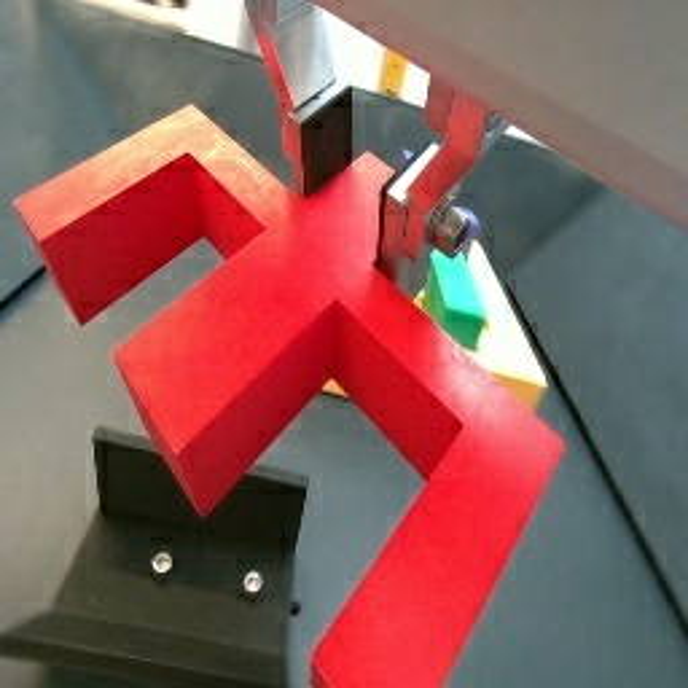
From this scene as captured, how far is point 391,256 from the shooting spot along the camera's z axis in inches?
4.75

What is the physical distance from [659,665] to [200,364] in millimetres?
330

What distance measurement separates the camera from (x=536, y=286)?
572mm

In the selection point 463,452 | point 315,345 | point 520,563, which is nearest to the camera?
point 463,452

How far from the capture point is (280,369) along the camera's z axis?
0.113m

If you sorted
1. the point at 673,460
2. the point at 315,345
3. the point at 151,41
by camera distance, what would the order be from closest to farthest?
the point at 315,345, the point at 673,460, the point at 151,41

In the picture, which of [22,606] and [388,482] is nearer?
[22,606]

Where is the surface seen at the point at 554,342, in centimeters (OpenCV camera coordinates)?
(26.0, -0.1, 49.6)

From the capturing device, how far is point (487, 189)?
59.4 centimetres

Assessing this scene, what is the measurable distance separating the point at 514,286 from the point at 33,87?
628 millimetres

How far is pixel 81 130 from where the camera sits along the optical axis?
49.9 cm

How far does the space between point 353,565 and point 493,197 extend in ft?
1.548

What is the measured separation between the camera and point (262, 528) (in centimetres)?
25.3

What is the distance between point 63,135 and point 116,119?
0.109 meters

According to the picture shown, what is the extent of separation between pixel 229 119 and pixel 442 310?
0.383 meters

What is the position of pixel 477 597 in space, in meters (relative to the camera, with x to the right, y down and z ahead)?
(0.029, 0.039, 0.085)

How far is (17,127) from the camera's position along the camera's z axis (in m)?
0.421

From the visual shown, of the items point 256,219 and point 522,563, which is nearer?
point 256,219

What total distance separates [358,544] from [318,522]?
0.095ft

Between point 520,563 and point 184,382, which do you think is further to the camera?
point 520,563

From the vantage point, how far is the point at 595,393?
1.392 ft

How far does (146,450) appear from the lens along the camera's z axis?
0.753 ft

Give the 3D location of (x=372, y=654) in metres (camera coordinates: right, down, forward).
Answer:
(0.007, 0.044, 0.079)
